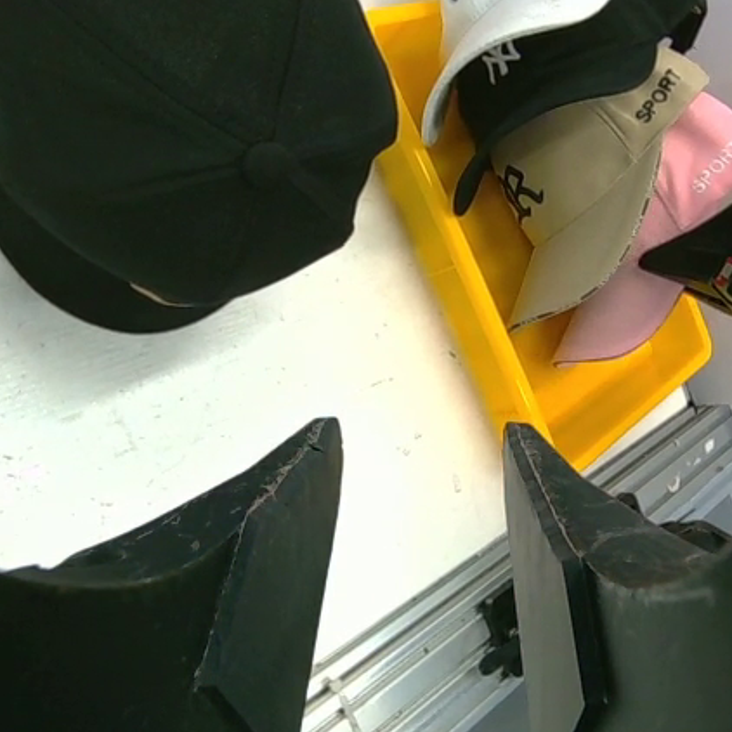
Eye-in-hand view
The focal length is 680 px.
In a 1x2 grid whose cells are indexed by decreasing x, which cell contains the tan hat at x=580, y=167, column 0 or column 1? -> column 0
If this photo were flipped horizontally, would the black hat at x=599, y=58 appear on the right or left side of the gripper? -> left
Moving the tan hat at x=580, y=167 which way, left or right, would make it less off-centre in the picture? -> left
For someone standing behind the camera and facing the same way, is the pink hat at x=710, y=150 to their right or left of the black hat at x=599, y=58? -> right
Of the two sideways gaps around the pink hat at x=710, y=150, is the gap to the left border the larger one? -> yes
